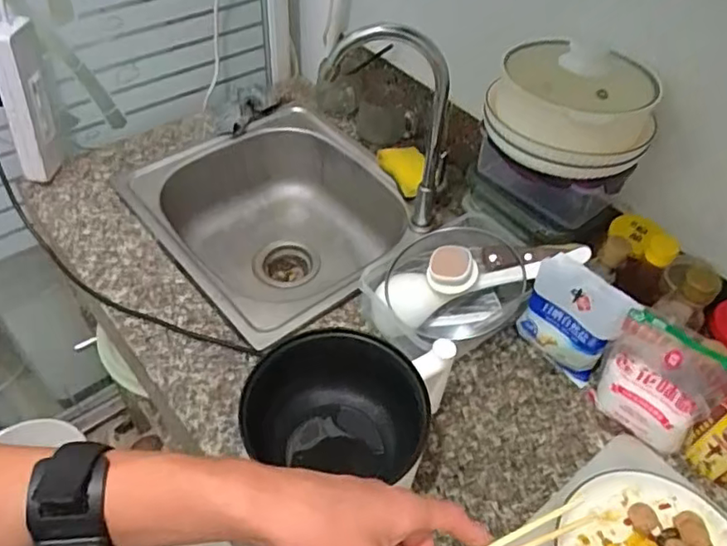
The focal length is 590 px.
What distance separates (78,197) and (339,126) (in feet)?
1.490

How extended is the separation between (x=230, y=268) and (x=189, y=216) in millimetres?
119

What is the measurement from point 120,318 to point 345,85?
0.558m

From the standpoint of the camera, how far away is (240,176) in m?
1.044

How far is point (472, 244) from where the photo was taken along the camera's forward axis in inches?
29.77

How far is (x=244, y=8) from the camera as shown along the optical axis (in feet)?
3.435

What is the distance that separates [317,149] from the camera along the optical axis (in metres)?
1.014

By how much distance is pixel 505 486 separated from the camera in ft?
2.047

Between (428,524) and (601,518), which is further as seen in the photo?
(601,518)

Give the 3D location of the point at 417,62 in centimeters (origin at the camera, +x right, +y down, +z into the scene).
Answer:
(9.2, -36.0, 101.6)

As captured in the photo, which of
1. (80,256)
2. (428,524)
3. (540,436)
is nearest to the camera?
(428,524)

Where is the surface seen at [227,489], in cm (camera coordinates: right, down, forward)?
(-7.0, 11.1, 30.5)

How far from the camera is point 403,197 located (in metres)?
0.940

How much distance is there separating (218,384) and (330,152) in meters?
0.473

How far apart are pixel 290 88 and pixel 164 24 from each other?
25.5 centimetres

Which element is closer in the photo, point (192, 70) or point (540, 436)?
point (540, 436)

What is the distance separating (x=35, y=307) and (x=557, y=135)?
1.085m

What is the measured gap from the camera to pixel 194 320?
29.43 inches

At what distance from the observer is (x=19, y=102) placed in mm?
840

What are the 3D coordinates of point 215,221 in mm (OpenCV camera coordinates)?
(-264, -93, 1063)

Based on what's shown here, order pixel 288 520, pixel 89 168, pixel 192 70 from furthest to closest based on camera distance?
pixel 192 70, pixel 89 168, pixel 288 520

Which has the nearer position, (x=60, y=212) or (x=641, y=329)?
(x=641, y=329)

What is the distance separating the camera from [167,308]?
76.1cm
